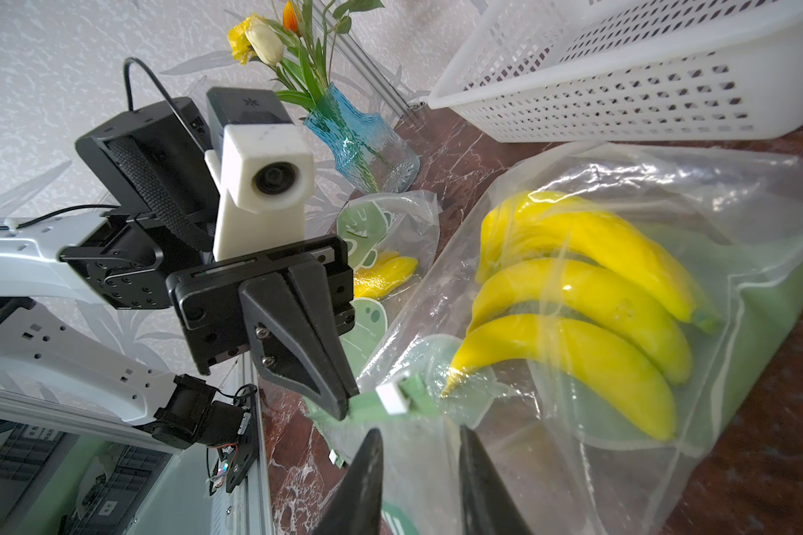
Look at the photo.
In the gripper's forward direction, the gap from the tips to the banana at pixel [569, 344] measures 8.0 cm.
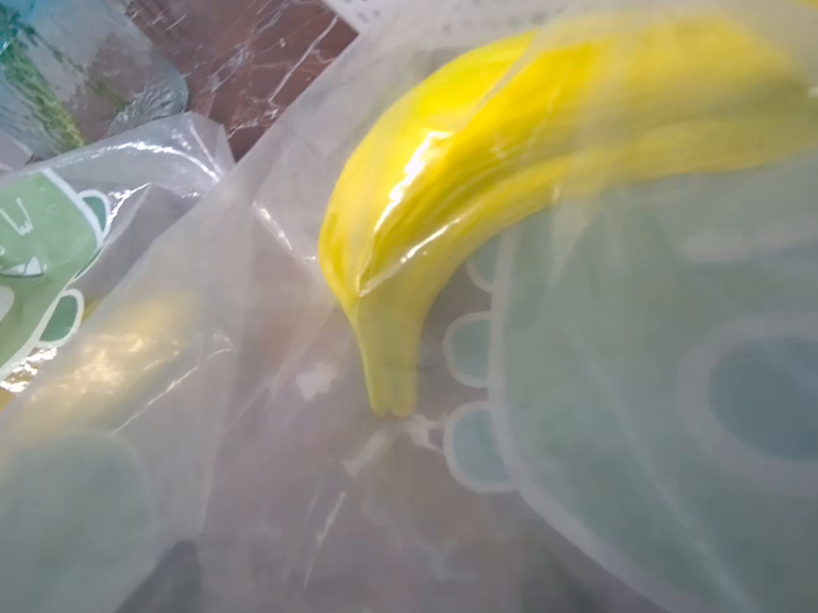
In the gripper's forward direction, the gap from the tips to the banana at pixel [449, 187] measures 6.9 cm.
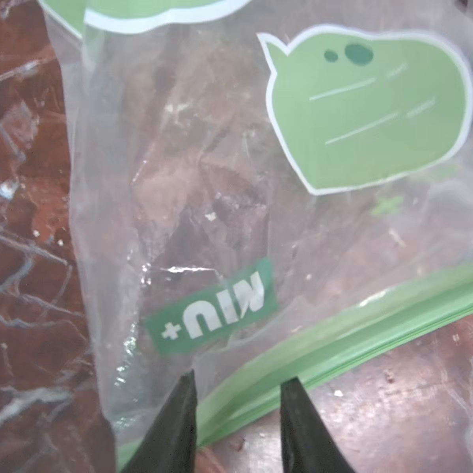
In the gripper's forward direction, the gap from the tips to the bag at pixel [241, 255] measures 6.4 cm.
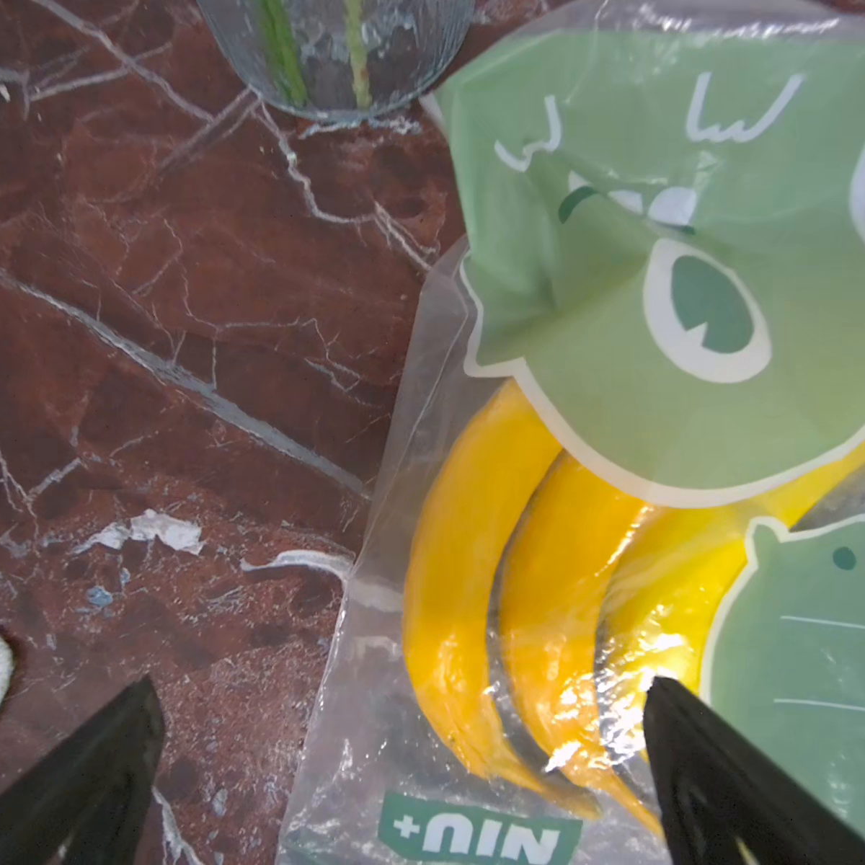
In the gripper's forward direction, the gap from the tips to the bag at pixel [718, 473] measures 5.4 cm.
